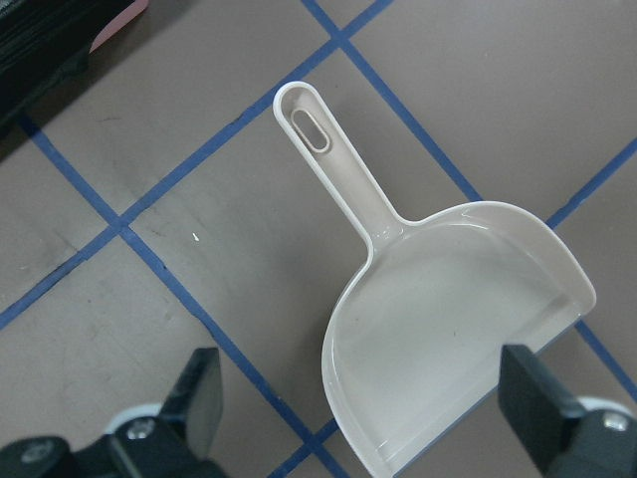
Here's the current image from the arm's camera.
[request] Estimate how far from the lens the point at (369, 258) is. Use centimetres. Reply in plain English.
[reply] The point at (369, 258) appears at a camera distance of 33.9 cm.
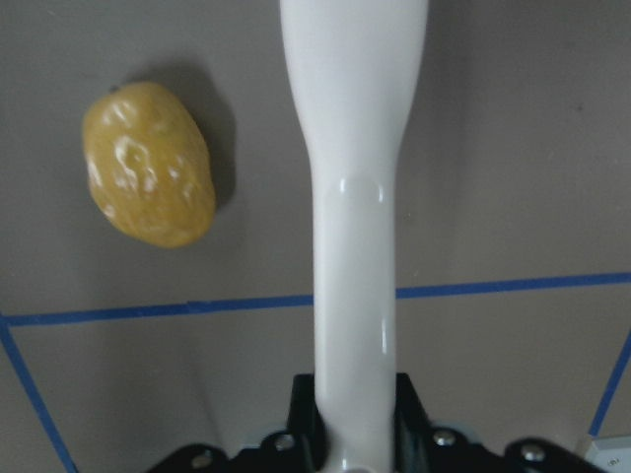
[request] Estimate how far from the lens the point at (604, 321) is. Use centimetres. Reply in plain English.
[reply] The point at (604, 321) appears at a camera distance of 35.8 cm.
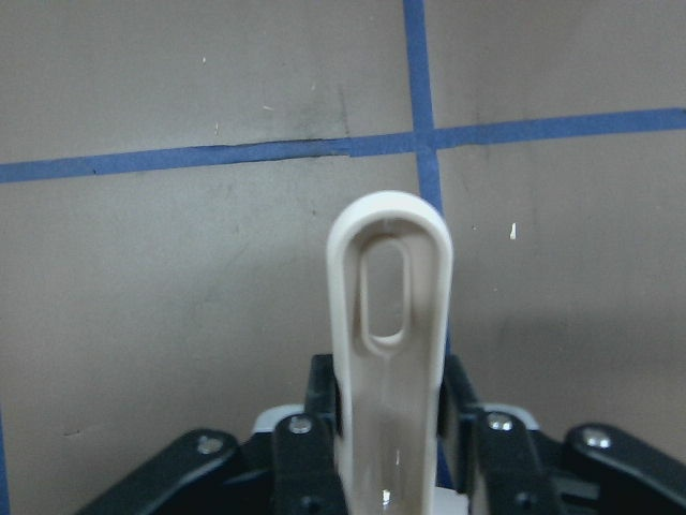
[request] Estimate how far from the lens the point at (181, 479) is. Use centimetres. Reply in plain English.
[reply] The point at (181, 479) appears at a camera distance of 9.2 cm.
